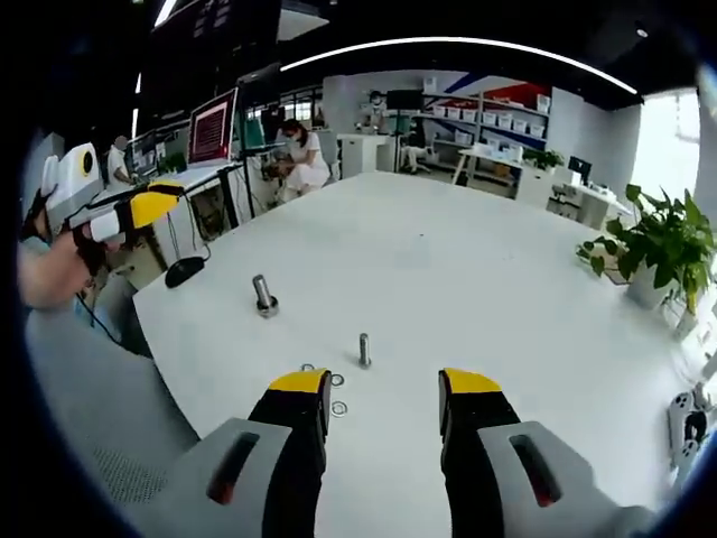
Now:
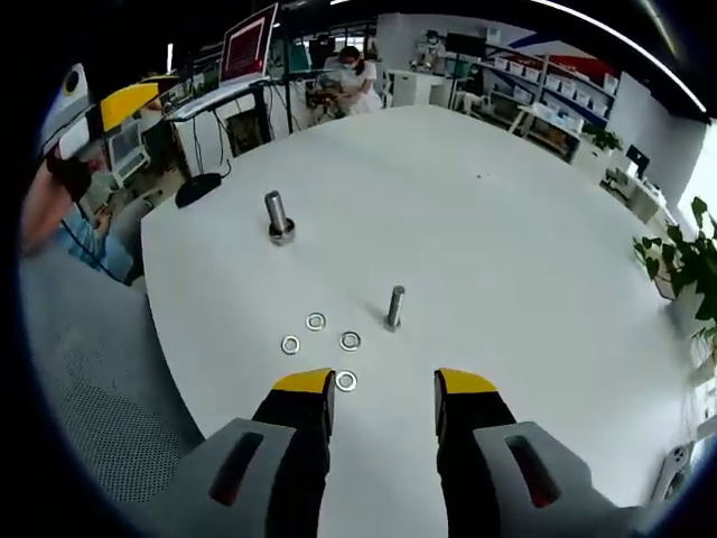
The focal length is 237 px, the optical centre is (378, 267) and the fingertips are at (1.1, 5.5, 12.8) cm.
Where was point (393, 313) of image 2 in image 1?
[364, 355]
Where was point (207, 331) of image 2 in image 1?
[217, 389]
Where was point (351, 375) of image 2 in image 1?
[342, 405]
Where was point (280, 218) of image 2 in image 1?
[266, 295]
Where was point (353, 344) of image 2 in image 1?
[339, 383]
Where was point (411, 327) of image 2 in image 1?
[381, 364]
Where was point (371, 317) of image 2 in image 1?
[348, 361]
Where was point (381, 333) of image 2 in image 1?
[358, 372]
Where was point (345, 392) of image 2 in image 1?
[338, 418]
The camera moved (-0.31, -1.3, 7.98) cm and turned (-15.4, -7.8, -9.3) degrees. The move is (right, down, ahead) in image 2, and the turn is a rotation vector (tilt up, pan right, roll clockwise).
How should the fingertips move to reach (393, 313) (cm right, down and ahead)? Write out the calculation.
In image 1: (364, 355)
Lens distortion: too large to triangulate
Depth ≈ 20.6 cm
Right of the camera = (x − centre x) × depth ÷ focal length = (393 − 378) × 20.6 ÷ 237 = 1.3 cm
Down from the camera = (y − centre y) × depth ÷ focal length = (313 − 267) × 20.6 ÷ 237 = 4.0 cm
From the fingertips = (right, down, depth) − fingertips = (1.3, 4.0, 20.6) − (1.1, 5.5, 12.8) = (0.2, -1.5, 7.8) cm
Would the fingertips close on that exact spot? no
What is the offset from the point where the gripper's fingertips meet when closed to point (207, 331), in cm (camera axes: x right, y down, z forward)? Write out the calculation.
In image 1: (217, 389)
Lens distortion: too large to triangulate
Depth ≈ 20.5 cm
Right of the camera ≈ -18.9 cm
Down from the camera ≈ 7.1 cm
From the fingertips = (right, down, depth) − fingertips = (-18.9, 7.1, 20.5) − (1.1, 5.5, 12.8) = (-20.0, 1.6, 7.7) cm
Would the fingertips close on that exact spot? no
